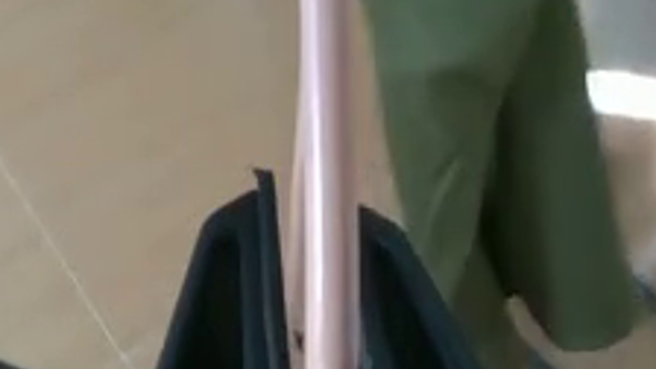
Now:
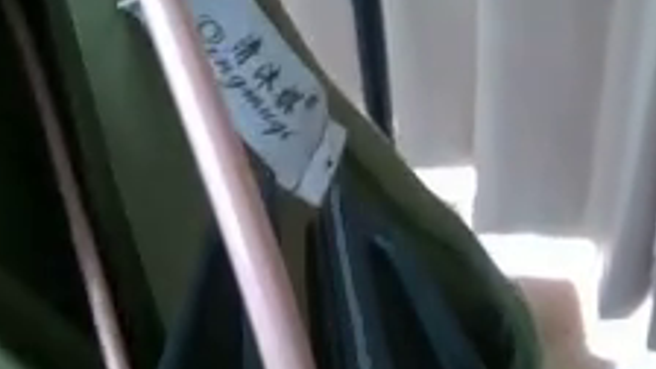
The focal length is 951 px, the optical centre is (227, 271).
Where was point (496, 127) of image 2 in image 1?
out of view
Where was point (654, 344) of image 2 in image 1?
out of view
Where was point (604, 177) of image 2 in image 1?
out of view
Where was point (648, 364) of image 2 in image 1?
out of view
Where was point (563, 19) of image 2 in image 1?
out of view
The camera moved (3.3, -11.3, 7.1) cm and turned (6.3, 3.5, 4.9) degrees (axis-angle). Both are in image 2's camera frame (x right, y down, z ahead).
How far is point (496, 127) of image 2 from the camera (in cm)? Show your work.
Match in image 1: out of view, so can't triangulate
Depth ≈ 104.0 cm
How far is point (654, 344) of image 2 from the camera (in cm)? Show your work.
Match in image 1: out of view, so can't triangulate
Depth ≈ 107.7 cm
